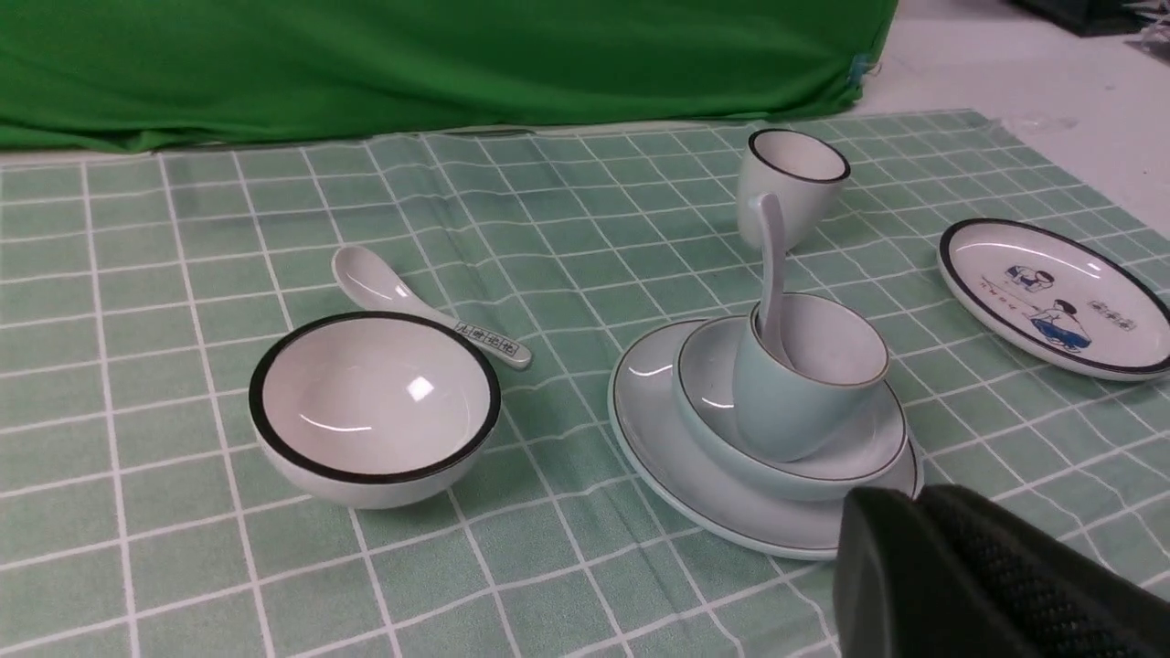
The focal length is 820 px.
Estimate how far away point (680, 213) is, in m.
0.672
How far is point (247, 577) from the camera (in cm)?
36.2
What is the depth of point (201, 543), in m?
0.371
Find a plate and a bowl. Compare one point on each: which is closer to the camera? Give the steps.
Plate: at (1037, 286), depth ≈ 68.7 cm
Bowl: at (376, 385), depth ≈ 42.5 cm
Compare the depths: 42.5 < 68.7
Answer: bowl
